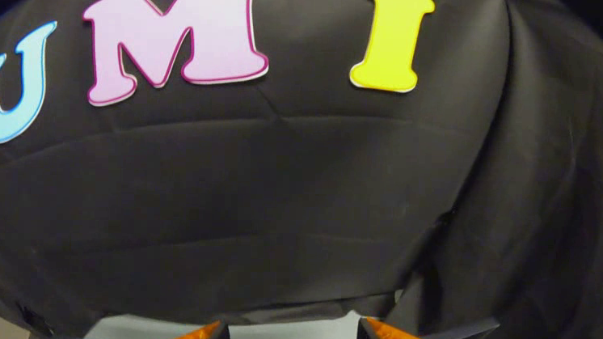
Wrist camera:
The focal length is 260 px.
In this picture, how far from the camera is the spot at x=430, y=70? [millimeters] Its depth is about 361 millimeters.
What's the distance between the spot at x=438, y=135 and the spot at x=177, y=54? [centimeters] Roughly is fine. 43 centimeters
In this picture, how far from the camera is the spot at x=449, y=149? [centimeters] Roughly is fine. It's 44 centimeters away.
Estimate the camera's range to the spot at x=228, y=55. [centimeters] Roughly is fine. 31 centimeters from the camera.
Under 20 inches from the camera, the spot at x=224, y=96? yep
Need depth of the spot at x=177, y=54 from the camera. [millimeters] The depth is 300 millimeters.
